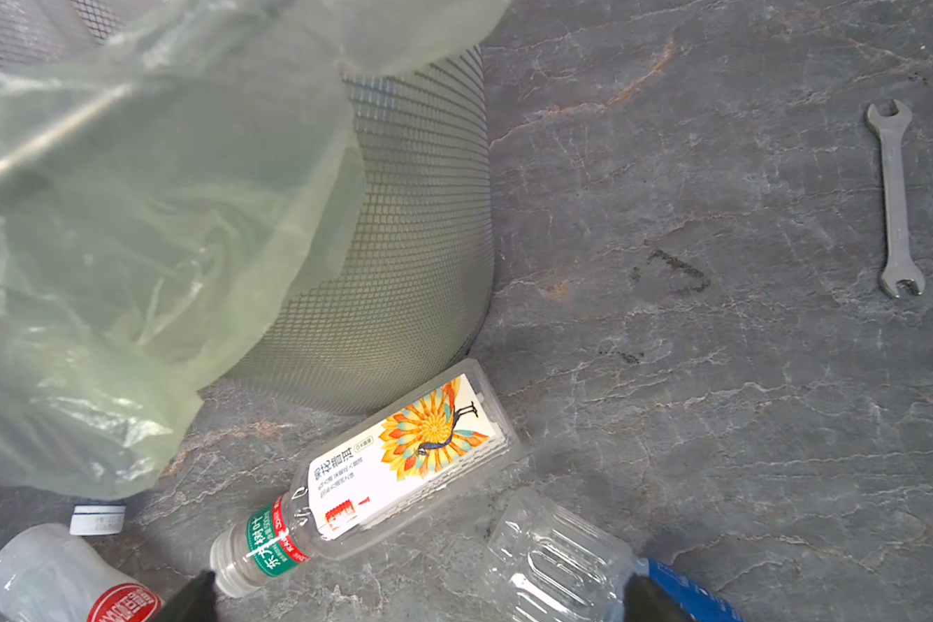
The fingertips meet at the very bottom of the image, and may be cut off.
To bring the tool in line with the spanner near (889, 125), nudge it right.
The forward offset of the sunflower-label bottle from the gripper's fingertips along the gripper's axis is 14.7 cm.
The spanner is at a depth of 32.0 cm.
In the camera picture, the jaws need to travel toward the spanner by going up.
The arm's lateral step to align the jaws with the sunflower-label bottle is 0.5 cm to the right.
